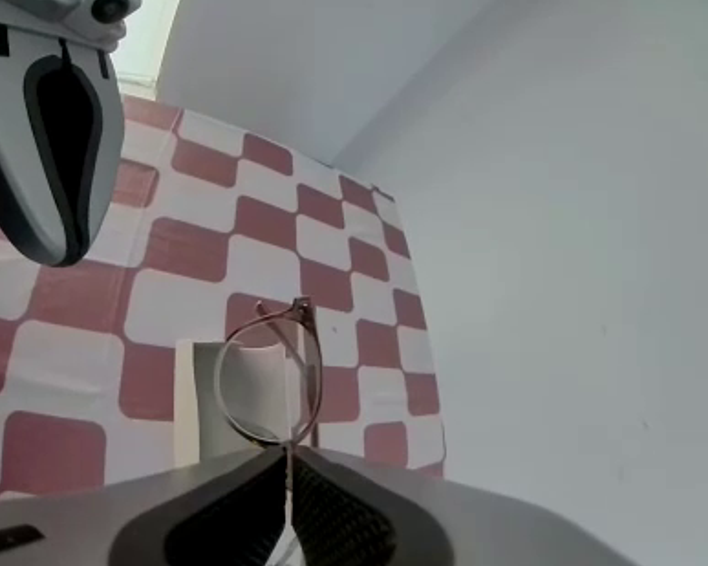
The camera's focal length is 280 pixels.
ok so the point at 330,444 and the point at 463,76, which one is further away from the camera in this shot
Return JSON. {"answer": "point at 463,76"}
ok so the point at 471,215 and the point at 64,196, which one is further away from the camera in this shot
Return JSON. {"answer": "point at 471,215"}
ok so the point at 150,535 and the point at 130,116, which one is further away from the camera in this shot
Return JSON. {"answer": "point at 130,116"}
